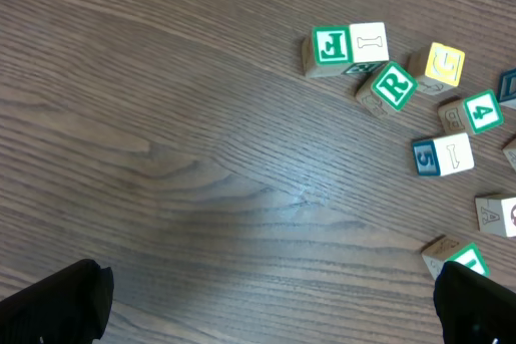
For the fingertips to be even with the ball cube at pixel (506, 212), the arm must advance 14.6 cm.
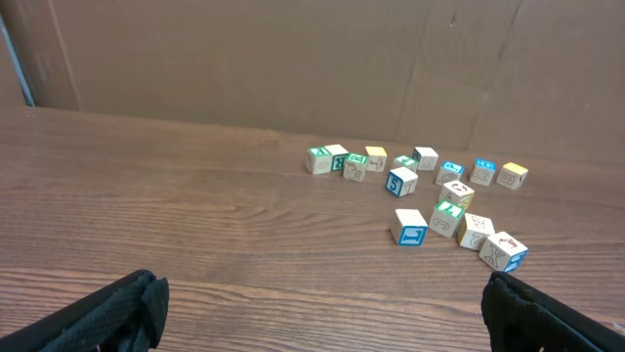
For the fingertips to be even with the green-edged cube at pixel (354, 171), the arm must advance 36.2 cm.
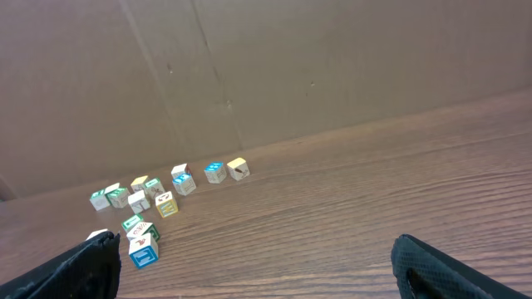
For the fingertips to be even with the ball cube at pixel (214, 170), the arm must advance 38.9 cm.
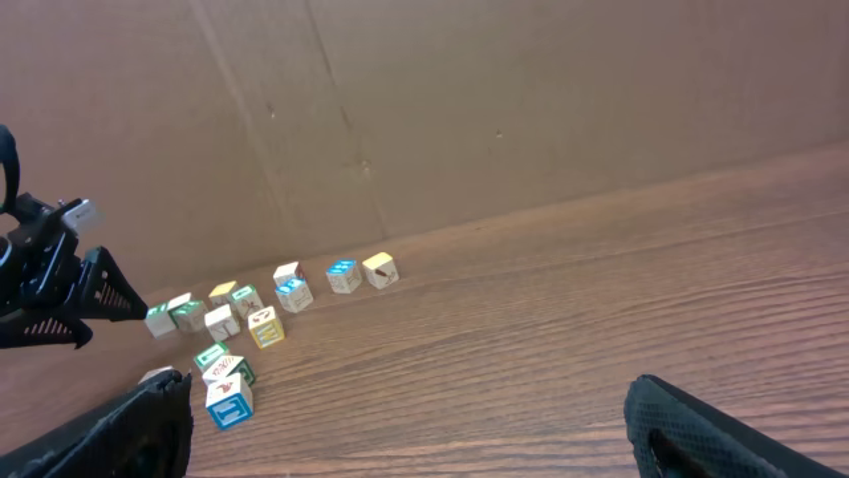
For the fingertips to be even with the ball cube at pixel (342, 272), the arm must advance 38.9 cm.
